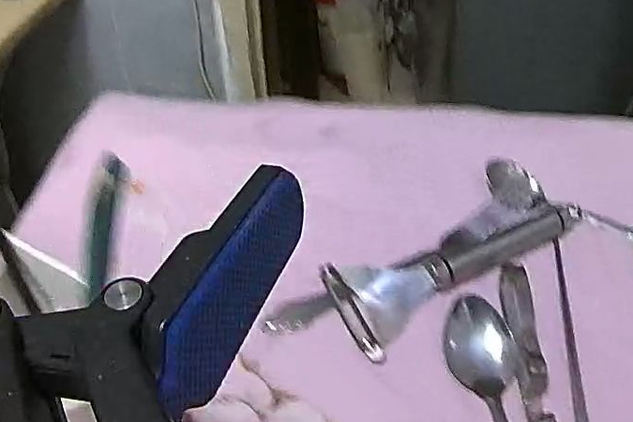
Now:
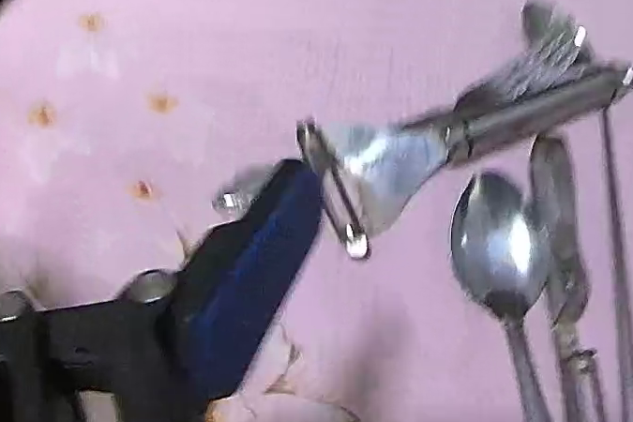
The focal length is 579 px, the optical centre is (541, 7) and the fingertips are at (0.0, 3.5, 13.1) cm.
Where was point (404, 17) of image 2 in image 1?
[395, 180]
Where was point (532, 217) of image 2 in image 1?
[502, 324]
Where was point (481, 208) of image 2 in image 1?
[464, 320]
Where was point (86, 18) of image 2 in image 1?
[132, 183]
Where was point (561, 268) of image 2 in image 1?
[527, 359]
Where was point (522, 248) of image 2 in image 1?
[496, 345]
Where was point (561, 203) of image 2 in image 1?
[524, 315]
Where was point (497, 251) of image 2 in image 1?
[478, 349]
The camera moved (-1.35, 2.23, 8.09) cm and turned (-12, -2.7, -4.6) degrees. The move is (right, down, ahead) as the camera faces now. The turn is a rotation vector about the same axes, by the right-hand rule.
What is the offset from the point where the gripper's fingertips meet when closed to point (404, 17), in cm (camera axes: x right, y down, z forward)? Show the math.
Same point in image 1: (395, 180)
Lens distortion: too large to triangulate
Estimated depth ≈ 29.9 cm
Right of the camera = (x - centre x) * depth / focal length = (404 - 541) * 29.9 / 579 = -7.1 cm
Down from the camera = (y - centre y) * depth / focal length = (17 - 7) * 29.9 / 579 = 0.5 cm
Offset = (right, down, depth) - fingertips = (-7.1, 0.5, 29.9) - (0.0, 3.5, 13.1) = (-7.1, -3.0, 16.8) cm
Between the fingers? no
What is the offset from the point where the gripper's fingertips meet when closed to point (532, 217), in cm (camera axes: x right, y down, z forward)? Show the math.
Same point in image 1: (502, 324)
Lens distortion: too large to triangulate
Estimated depth ≈ 21.2 cm
Right of the camera ≈ -0.4 cm
Down from the camera ≈ 8.1 cm
Offset = (right, down, depth) - fingertips = (-0.4, 8.1, 21.2) - (0.0, 3.5, 13.1) = (-0.4, 4.6, 8.1) cm
Between the fingers? no
